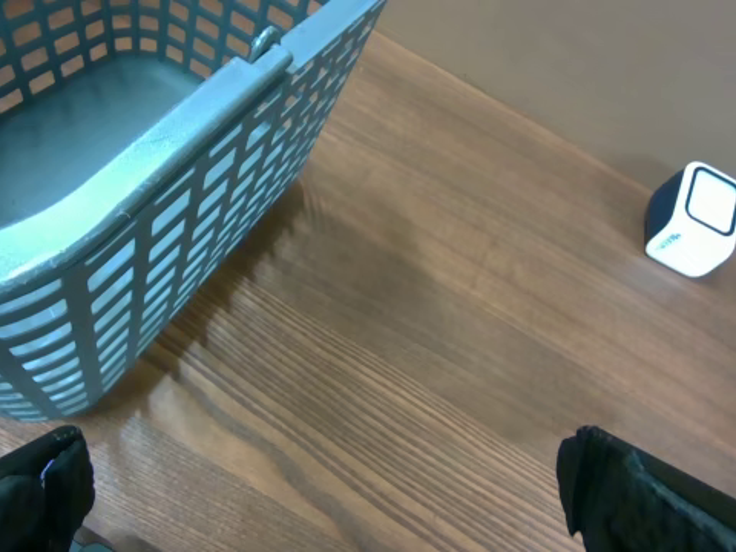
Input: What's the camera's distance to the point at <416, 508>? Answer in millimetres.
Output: 397 millimetres.
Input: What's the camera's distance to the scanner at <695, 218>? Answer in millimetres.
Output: 640 millimetres.
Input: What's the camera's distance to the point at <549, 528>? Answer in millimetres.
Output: 427 millimetres.
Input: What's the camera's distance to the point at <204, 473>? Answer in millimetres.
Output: 356 millimetres.
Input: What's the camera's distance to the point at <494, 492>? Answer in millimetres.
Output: 427 millimetres.
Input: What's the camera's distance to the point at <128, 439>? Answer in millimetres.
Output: 349 millimetres.
